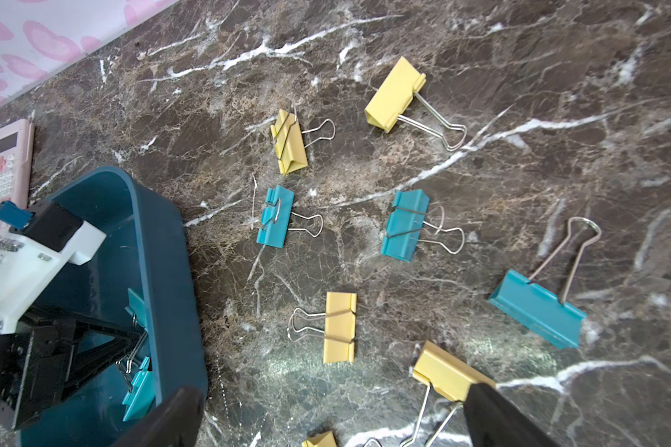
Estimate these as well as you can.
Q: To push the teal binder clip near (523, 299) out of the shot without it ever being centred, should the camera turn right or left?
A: Left
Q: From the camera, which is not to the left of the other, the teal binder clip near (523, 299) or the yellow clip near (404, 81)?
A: The teal binder clip
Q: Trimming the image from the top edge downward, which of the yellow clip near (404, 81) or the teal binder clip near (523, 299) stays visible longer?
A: The teal binder clip
